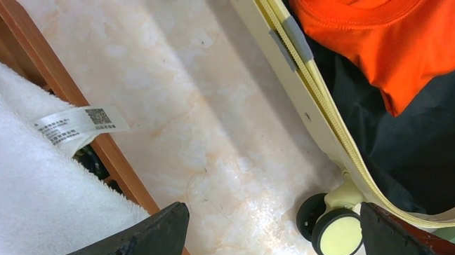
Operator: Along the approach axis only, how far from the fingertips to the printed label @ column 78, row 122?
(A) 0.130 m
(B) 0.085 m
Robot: (B)
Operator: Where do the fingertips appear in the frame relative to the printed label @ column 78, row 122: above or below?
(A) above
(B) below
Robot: (B)
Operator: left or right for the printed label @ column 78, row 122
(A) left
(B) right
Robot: (A)
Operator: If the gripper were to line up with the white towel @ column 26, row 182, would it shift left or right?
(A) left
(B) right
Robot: (A)
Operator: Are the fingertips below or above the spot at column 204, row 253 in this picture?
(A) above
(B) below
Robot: (A)
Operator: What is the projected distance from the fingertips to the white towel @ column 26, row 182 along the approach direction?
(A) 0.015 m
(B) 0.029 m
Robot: (B)
